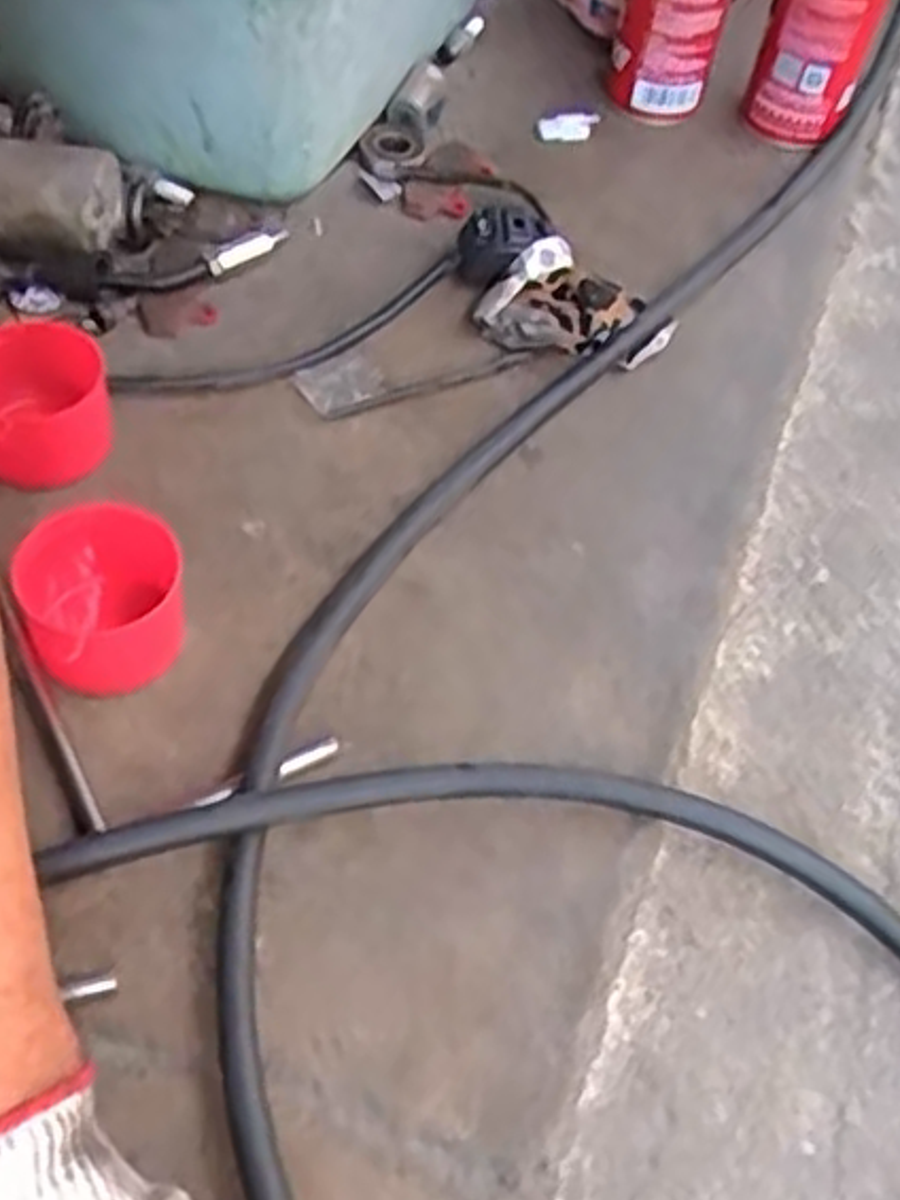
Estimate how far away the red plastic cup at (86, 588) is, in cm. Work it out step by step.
Edges: (96, 501), (97, 697)
True size ≈ 8.3 cm
Size in the image = sqrt((97 - 96)^2 + (697 - 501)^2) = 196 px
Focal length ≈ 1230 px
Depth = focal length * true size / size in the image = 1230 * 8.3 / 196 = 52.1 cm
